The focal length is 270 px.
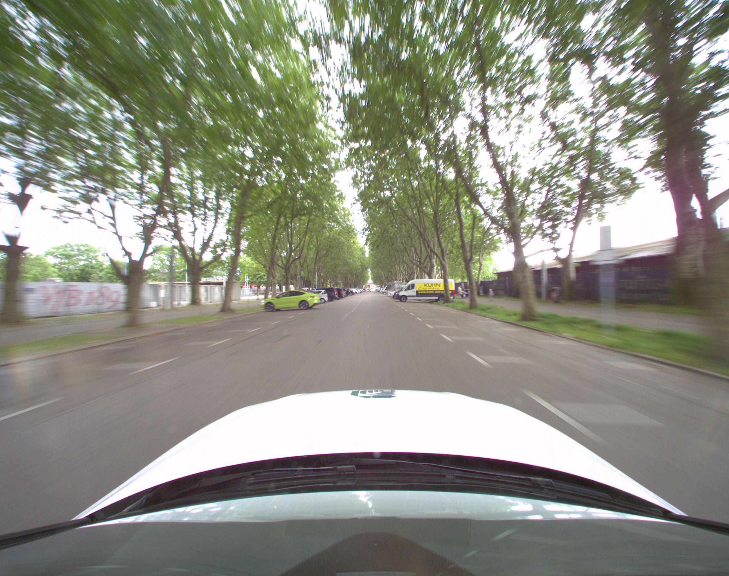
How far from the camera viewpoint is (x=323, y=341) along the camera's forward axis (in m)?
8.04

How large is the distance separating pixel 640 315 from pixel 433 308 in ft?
36.2

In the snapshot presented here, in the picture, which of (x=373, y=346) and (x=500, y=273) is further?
(x=500, y=273)

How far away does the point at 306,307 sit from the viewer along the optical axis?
2143cm

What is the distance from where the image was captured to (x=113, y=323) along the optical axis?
571 inches

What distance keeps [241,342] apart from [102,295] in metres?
24.9

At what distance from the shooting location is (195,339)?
9321mm

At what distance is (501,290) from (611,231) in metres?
25.9

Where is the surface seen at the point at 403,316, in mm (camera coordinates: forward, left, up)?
(14300, -1775, -1547)

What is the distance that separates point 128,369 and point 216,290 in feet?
131

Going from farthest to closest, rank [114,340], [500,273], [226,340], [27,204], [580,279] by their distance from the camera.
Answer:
[500,273] > [580,279] > [27,204] > [114,340] > [226,340]

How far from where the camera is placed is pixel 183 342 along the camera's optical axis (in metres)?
8.87

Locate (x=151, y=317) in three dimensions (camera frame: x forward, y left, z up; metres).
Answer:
(17.60, 14.05, -1.96)

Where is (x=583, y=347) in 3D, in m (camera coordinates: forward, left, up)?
(7.55, -5.92, -1.66)

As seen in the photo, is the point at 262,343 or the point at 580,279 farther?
the point at 580,279

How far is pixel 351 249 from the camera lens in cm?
6867

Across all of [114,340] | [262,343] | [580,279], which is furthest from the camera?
[580,279]

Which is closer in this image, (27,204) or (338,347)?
(338,347)

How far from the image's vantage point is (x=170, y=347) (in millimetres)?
8093

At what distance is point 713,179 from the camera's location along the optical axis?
557cm

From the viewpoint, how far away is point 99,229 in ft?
61.0

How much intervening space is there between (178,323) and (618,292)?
85.7 ft

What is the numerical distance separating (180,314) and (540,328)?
2207 cm
